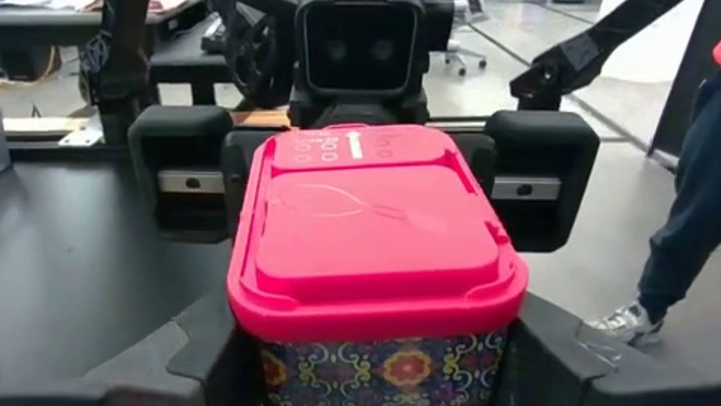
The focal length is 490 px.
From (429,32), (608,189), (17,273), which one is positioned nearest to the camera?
(429,32)

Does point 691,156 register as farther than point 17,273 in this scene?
Yes

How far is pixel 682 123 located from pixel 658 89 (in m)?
1.412

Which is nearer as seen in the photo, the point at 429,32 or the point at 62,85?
the point at 429,32

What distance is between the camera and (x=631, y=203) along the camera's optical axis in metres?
2.476

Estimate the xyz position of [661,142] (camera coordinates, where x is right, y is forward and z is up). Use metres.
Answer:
(1.680, 2.872, 0.340)

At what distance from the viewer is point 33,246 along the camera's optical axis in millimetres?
481

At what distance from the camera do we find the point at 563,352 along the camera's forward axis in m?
0.068

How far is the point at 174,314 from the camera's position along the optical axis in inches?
16.02

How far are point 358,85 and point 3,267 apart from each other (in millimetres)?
439

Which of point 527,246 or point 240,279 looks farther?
point 527,246

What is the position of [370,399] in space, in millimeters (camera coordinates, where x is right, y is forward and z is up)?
(1, 81, -32)

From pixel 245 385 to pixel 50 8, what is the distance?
1.166 metres

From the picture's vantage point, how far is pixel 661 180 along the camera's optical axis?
8.934 feet

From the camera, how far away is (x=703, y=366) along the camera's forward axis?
5.111 ft

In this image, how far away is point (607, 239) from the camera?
2.171m

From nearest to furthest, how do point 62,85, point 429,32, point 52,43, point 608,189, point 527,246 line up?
point 429,32
point 527,246
point 52,43
point 608,189
point 62,85

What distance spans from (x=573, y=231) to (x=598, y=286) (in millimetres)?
374

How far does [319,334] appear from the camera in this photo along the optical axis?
0.234 feet

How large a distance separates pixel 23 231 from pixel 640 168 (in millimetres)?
3037

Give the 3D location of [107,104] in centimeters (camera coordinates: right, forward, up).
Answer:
(-35.0, 64.5, 13.6)

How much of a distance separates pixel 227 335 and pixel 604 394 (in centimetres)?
4.8

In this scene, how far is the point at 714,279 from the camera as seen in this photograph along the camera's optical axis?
1.942m
